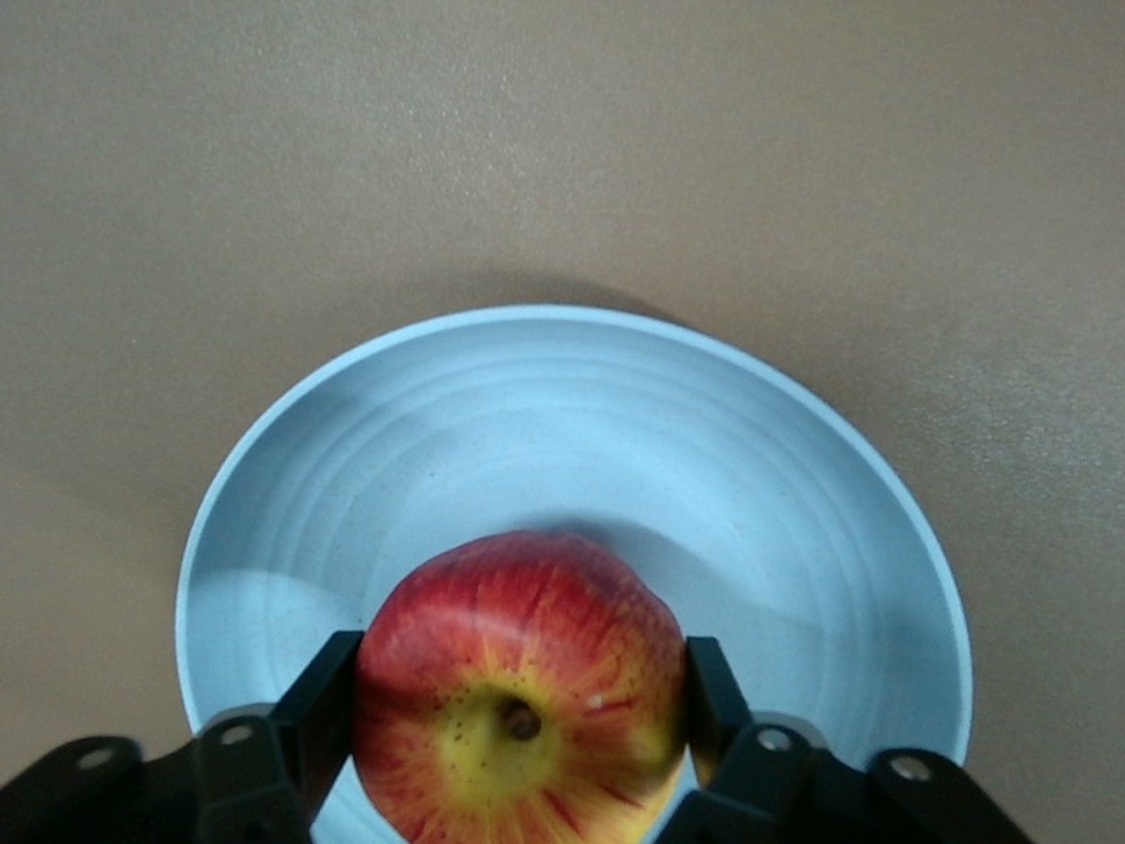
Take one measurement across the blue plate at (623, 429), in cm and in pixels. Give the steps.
Actual span ≈ 17.3 cm
Edge pixels: (202, 507), (939, 548)
Span in the image = √((939 − 202)² + (548 − 507)²) = 738 px
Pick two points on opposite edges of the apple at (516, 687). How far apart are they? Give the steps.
Actual span ≈ 6.4 cm
Edge pixels: (357, 687), (682, 687)
Span in the image = 682 − 357 = 325 px
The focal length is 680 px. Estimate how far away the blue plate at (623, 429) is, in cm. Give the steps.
Depth = focal length × actual span ÷ span in the image = 680 × 17.3 ÷ 738 = 15.9 cm
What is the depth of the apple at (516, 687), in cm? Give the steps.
Depth = focal length × actual span ÷ span in the image = 680 × 6.4 ÷ 325 = 13.4 cm
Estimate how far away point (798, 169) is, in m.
0.158
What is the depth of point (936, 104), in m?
0.152
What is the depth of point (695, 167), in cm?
16.1
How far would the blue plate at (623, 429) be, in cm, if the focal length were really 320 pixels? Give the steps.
Depth = focal length × actual span ÷ span in the image = 320 × 17.3 ÷ 738 = 7.5 cm
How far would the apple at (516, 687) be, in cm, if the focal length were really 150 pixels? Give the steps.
Depth = focal length × actual span ÷ span in the image = 150 × 6.4 ÷ 325 = 3.0 cm
